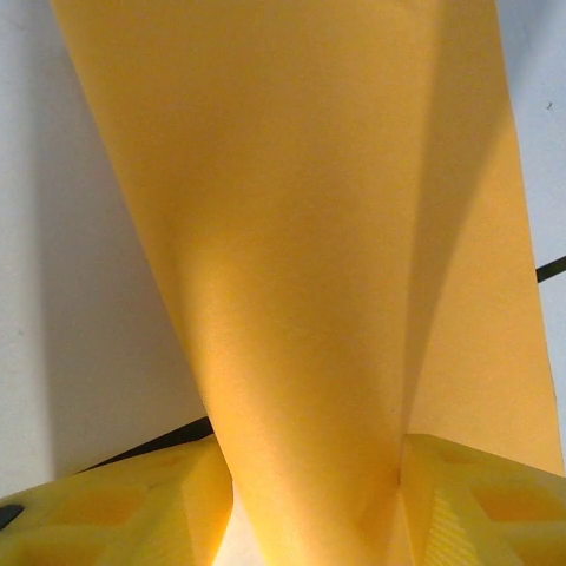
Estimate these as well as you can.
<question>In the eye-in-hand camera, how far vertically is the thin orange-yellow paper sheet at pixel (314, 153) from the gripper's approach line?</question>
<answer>Up: 5.5 centimetres.</answer>
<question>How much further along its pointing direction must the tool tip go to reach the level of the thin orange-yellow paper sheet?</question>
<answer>Approx. 2.2 centimetres.</answer>
